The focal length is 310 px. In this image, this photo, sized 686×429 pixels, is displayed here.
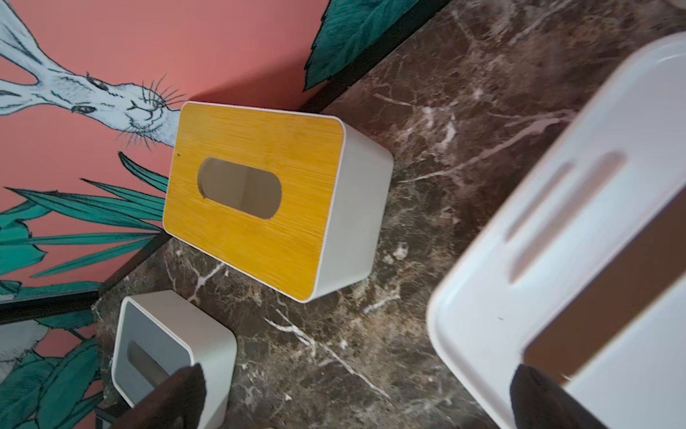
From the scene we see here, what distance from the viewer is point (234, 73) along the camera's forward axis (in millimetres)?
303

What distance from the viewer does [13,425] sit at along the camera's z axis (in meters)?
0.539

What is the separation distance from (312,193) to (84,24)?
0.201m

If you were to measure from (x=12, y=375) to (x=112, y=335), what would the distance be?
0.540ft

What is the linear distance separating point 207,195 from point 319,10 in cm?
18.9

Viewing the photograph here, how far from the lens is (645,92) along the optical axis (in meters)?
0.134

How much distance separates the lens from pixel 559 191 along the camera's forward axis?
0.152 metres

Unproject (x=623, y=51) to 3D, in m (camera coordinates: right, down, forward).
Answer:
(0.194, -0.105, 0.203)

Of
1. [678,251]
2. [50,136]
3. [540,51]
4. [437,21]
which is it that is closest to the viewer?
[678,251]

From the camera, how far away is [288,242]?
9.30 inches

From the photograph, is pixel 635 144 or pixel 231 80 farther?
pixel 231 80

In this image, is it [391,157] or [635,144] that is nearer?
[635,144]

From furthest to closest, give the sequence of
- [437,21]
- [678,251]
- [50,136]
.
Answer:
[50,136] → [437,21] → [678,251]

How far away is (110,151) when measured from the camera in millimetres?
345

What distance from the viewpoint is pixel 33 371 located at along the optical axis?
58.2 centimetres

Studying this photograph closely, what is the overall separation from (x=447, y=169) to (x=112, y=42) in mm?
288

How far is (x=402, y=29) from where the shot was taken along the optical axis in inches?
12.10

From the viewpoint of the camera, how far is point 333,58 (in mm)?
333

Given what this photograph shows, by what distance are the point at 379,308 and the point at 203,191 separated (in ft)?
0.646

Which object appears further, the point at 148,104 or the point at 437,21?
the point at 148,104

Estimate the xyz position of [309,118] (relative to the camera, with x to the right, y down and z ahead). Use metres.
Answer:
(-0.024, -0.066, 0.228)

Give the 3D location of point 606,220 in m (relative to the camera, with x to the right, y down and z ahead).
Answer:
(0.126, 0.003, 0.143)

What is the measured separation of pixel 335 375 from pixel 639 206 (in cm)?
28.2
